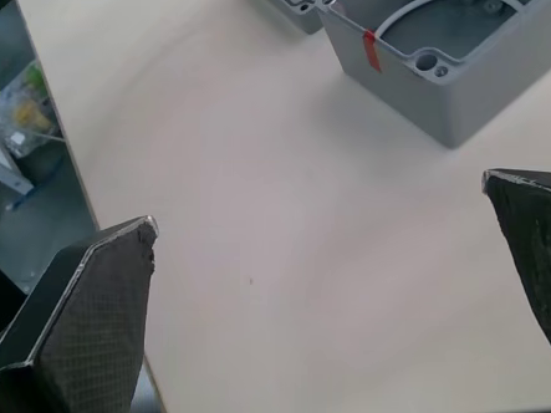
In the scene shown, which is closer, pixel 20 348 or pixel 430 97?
pixel 20 348

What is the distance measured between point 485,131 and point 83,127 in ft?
0.739

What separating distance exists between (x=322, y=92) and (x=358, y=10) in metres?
0.042

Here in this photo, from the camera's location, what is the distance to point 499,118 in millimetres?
198

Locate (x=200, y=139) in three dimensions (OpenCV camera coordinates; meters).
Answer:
(-0.039, -0.035, 0.253)

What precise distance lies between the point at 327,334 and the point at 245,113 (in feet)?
0.408

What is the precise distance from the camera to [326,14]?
0.693 feet

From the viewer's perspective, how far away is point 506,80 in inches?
7.23

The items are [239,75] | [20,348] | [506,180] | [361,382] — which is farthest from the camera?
[239,75]

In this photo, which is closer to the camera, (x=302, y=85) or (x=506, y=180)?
(x=506, y=180)

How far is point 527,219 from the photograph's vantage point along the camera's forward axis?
0.085 metres

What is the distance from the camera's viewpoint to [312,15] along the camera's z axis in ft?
0.851

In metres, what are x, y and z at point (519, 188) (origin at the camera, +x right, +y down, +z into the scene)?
(0.044, -0.003, 0.087)

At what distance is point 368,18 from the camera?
0.755ft

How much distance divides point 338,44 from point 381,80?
3.0 centimetres

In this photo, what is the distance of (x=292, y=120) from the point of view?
9.34 inches

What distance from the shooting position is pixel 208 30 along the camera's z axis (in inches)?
11.85

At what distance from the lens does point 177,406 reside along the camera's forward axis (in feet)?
0.610

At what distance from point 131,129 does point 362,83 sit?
0.134 metres

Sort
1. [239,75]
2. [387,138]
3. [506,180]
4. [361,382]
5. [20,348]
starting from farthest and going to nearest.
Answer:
[239,75] > [387,138] > [361,382] > [506,180] > [20,348]

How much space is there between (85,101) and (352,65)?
17.8 centimetres

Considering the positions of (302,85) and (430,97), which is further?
(302,85)

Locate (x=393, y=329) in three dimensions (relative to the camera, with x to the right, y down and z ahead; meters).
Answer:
(0.041, 0.043, 0.170)
